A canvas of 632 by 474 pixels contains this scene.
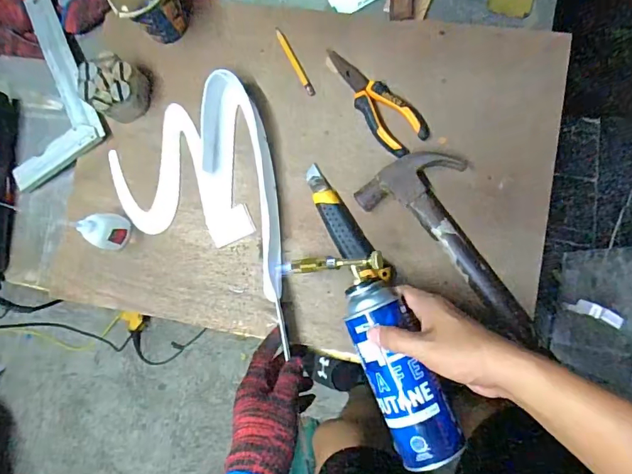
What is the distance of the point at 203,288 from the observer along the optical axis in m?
0.573

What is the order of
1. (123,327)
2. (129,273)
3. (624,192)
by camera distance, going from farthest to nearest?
(123,327) > (624,192) > (129,273)

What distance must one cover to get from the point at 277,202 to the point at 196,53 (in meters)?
0.231

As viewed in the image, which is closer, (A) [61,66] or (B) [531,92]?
(B) [531,92]

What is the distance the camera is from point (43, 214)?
0.616m

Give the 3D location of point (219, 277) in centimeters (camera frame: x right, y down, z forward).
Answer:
(-12.2, 5.1, 57.0)

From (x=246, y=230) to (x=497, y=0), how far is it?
1.383 feet

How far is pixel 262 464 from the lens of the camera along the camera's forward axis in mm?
414

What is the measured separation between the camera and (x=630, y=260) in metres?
0.520

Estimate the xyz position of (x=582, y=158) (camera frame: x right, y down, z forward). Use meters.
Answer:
(0.417, -0.123, 0.703)

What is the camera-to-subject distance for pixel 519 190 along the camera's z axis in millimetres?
524

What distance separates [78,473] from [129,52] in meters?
1.338

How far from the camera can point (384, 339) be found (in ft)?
1.392

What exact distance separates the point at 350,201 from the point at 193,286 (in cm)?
22.6

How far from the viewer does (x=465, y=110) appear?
541 millimetres

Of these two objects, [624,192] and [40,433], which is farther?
[40,433]

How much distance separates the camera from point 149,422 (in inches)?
53.29

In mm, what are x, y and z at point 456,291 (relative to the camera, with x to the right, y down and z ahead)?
(163, 63, 523)

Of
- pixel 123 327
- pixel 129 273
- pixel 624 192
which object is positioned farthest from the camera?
pixel 123 327

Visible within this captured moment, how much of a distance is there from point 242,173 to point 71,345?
109.1cm

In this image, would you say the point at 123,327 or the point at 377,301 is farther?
the point at 123,327

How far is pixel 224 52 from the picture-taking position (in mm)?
590

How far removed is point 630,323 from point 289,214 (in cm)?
40.7
